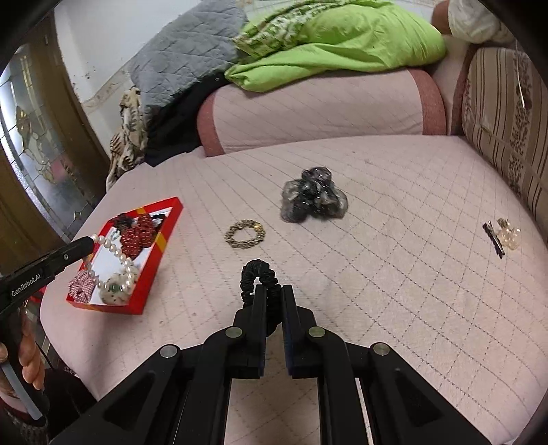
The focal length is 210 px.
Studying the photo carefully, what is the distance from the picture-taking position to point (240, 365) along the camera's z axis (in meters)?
0.07

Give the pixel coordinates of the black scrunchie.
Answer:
(259, 274)

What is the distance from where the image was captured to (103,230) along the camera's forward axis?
438mm

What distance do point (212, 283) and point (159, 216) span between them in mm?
244

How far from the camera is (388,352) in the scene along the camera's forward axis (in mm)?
62

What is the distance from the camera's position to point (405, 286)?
196 millimetres

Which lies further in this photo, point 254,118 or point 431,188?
point 254,118

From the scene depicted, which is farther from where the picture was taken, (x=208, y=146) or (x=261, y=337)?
(x=208, y=146)

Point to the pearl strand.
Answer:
(114, 255)

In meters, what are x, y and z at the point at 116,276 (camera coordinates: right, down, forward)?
(-0.261, 0.068, 0.283)

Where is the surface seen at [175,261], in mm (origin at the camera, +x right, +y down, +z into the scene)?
(-158, 41, 325)

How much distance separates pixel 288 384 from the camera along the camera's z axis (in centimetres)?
16.2

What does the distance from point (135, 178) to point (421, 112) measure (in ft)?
3.32

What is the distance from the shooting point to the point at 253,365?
66mm

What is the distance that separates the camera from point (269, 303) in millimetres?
116

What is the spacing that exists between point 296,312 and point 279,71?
1.925 ft

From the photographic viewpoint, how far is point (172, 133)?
66.1 cm

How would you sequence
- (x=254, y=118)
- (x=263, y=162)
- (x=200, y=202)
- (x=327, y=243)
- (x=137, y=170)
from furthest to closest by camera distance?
(x=137, y=170), (x=254, y=118), (x=263, y=162), (x=200, y=202), (x=327, y=243)

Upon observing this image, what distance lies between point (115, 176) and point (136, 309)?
0.91 metres
